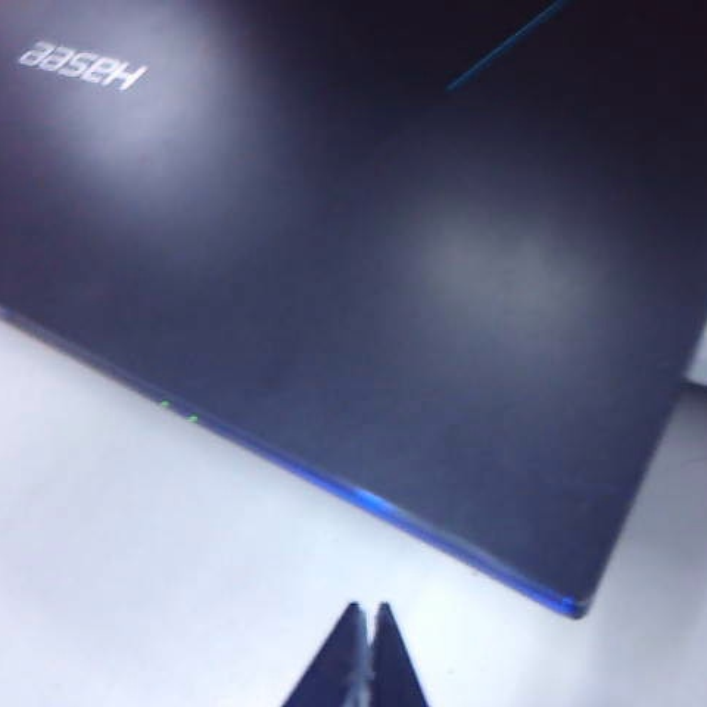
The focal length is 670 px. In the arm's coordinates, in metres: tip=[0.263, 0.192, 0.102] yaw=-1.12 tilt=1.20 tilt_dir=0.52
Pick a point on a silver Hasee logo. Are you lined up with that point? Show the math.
Silver Hasee logo: at (69, 62)
Where the gripper would land if lowered vertically: (374, 620)
Gap right in the picture ~ -0.097 m
Gap up in the picture ~ 0.154 m
Picture right, in the arm's axes = (cos(yaw), sin(yaw)) = (cos(-1.12), sin(-1.12)) = (0.436, -0.900)
Picture up, in the arm's axes = (-sin(yaw), cos(yaw)) = (0.900, 0.436)
Move = gap right * picture right + gap up * picture up = -0.097 * (0.436, -0.900) + 0.154 * (0.900, 0.436) = (0.096, 0.154) m
New position = tip + move = (0.263, 0.192) + (0.096, 0.154) = (0.359, 0.346) m
Distance to move = sqrt(0.096**2 + 0.154**2) = 0.181 m
Lined up (within 0.02 m)? 0.181 >= 0.02, so no
